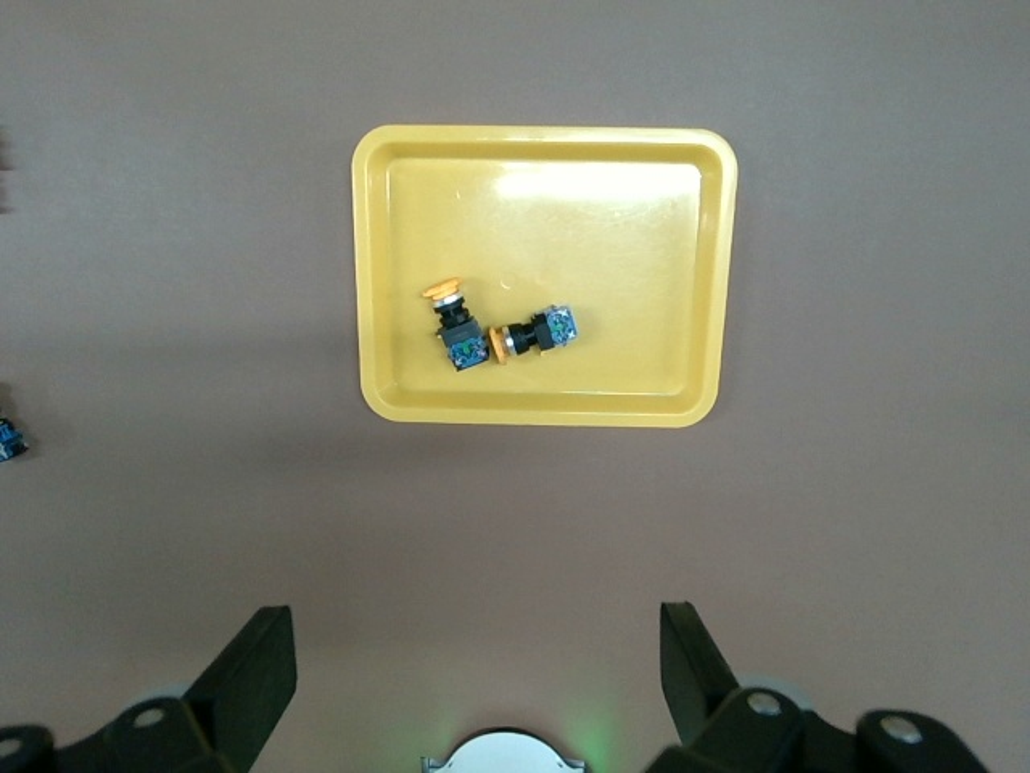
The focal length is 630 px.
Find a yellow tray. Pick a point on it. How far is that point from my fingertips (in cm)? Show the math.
Where the fingertips would meet: at (477, 615), depth ~ 16.4 cm
Yellow tray: at (602, 221), depth ~ 56.7 cm
Forward = object depth - fingertip depth = 56.7 - 16.4 = 40.3 cm
Right of the fingertips ~ 8.7 cm
Down from the fingertips ~ -21.2 cm
Straight-line distance = sqrt(forward**2 + right**2 + down**2) = sqrt(40.3**2 + 8.7**2 + (-21.2)**2) = 46.4 cm
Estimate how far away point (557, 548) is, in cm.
64.5
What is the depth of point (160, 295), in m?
0.597
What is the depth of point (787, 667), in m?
0.670
